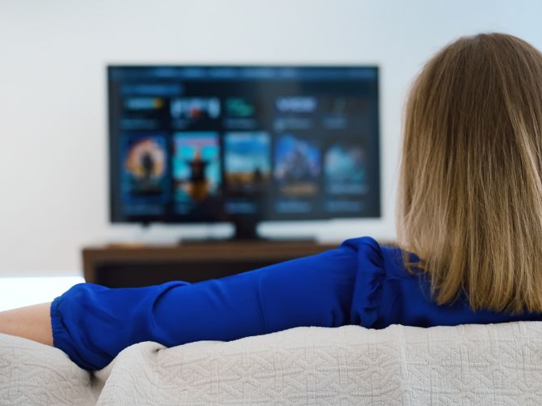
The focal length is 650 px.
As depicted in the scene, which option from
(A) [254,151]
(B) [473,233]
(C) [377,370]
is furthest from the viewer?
(A) [254,151]

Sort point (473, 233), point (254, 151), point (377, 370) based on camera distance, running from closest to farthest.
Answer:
point (377, 370) → point (473, 233) → point (254, 151)

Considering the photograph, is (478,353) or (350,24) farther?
(350,24)

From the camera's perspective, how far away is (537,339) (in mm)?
756

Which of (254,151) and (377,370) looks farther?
(254,151)

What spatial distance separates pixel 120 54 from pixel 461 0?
6.28 feet

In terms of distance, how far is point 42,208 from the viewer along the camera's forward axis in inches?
139

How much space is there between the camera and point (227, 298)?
0.88 m

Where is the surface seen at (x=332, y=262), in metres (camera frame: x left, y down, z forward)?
(-0.09, 0.08, 0.91)

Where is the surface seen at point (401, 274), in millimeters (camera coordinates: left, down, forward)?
(-183, 101, 912)

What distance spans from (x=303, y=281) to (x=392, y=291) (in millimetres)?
126

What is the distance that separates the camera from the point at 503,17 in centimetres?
363

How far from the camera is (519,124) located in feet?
2.87

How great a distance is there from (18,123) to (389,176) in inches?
80.6

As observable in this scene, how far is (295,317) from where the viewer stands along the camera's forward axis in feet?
2.87

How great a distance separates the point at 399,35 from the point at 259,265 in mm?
1513

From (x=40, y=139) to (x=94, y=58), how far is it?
1.69 feet

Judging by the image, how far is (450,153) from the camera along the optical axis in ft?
2.96

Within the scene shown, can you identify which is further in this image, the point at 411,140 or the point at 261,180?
the point at 261,180

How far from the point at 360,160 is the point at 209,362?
2768mm

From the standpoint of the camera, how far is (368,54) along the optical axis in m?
3.61

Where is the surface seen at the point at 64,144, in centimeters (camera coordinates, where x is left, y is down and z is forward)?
(111, -32, 352)

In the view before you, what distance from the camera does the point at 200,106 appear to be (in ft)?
11.1
